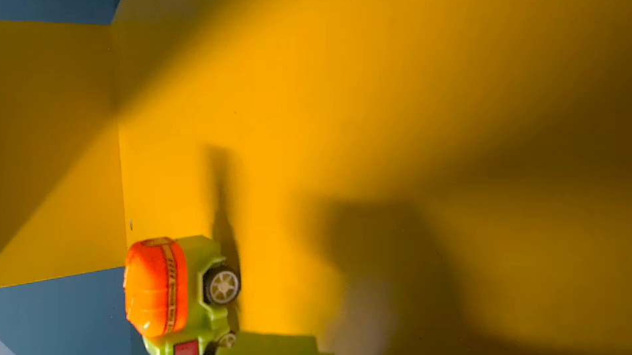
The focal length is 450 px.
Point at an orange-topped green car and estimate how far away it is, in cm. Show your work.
Pixel: (182, 284)
Edges: (125, 309), (229, 303)
Apparent span = √((229 − 125)² + (309 − 303)²) = 104 px
Real span ≈ 3.6 cm
Depth = focal length × real span ÷ apparent span = 450 × 3.6 ÷ 104 = 15.6 cm
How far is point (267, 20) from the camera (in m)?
0.12
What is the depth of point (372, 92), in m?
0.09
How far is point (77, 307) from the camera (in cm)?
50.3
